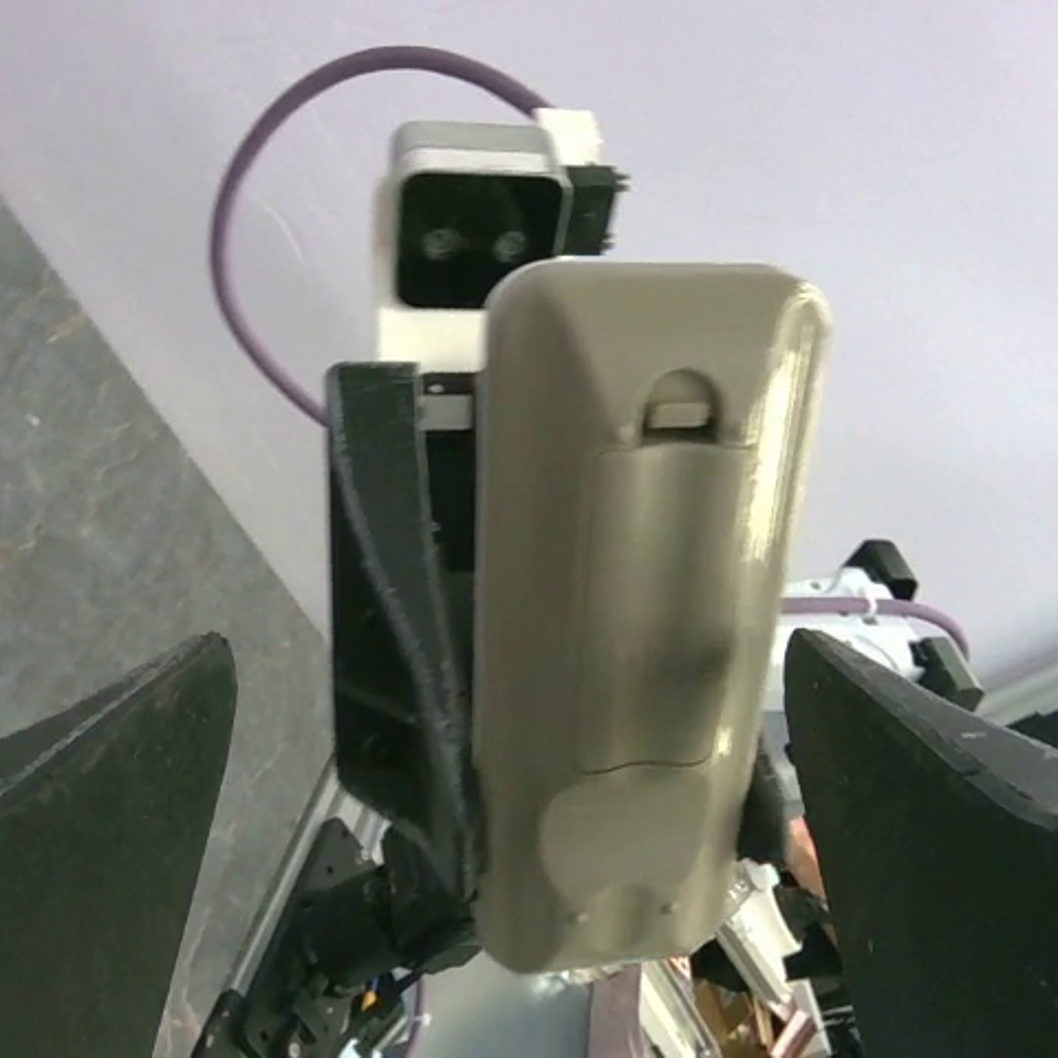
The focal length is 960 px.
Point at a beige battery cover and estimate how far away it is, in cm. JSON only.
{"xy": [649, 384], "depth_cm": 13.1}
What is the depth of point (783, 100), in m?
0.706
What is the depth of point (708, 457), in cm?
13.4
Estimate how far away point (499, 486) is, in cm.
14.2
